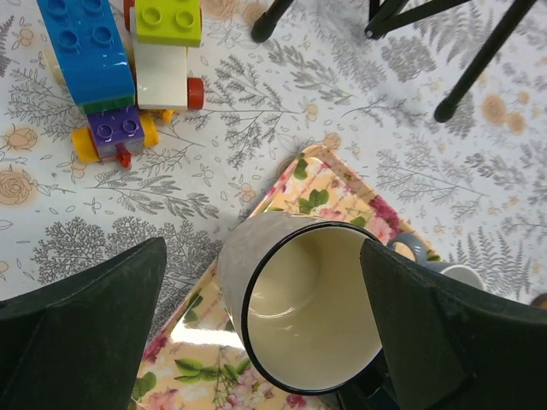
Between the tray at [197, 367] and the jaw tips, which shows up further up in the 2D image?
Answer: the jaw tips
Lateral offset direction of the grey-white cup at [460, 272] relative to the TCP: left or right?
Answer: right
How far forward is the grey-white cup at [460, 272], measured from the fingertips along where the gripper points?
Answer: around 5.7 centimetres
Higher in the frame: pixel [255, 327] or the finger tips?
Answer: the finger tips
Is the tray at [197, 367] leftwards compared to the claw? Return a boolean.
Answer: true
